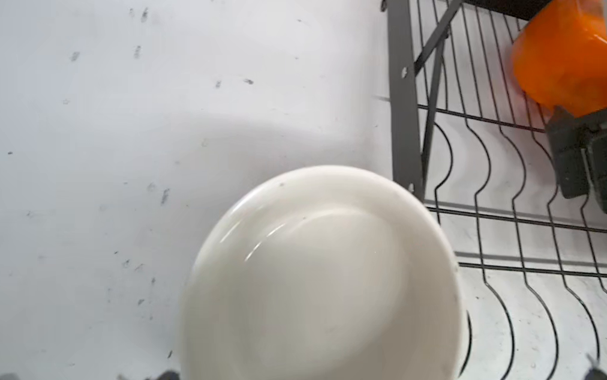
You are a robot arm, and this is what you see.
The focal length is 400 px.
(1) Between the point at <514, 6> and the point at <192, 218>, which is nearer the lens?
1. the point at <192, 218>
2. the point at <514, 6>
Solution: 1. the point at <192, 218>
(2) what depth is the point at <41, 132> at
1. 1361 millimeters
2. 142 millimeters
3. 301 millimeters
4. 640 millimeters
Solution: 3. 301 millimeters
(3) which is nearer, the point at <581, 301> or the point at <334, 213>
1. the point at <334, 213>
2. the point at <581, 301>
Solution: 1. the point at <334, 213>
